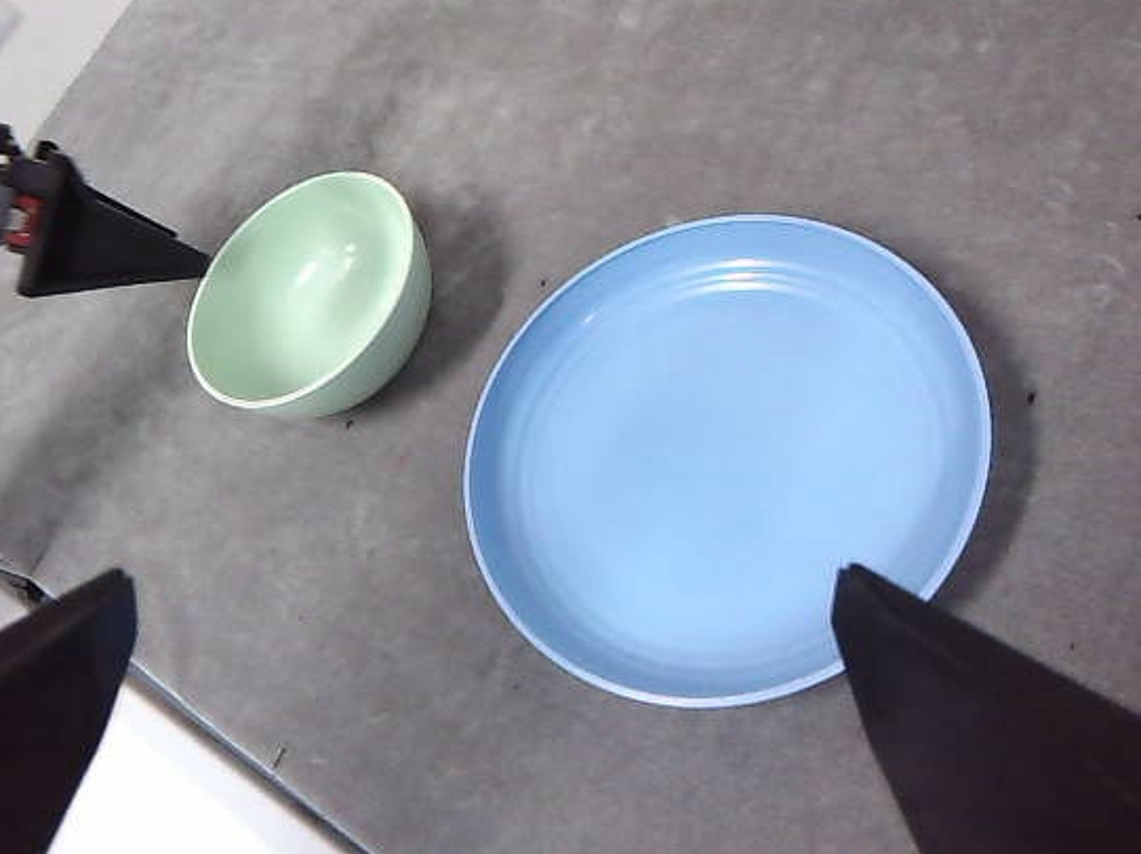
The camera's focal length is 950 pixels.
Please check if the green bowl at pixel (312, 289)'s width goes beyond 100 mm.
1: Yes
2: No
1
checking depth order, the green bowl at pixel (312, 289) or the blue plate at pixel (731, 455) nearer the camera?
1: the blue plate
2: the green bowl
1
